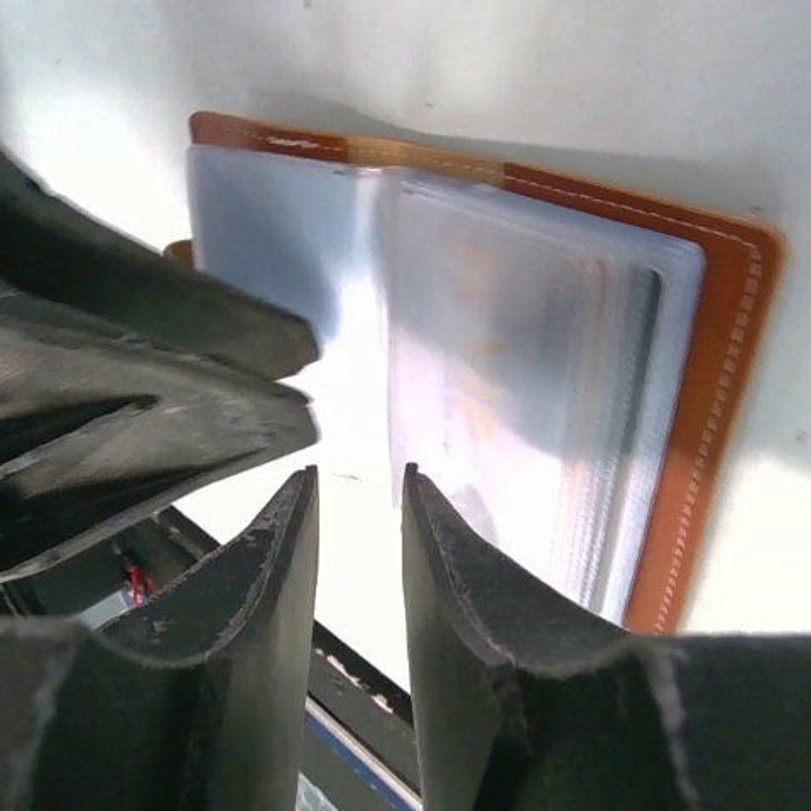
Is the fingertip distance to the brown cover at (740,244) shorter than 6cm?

no

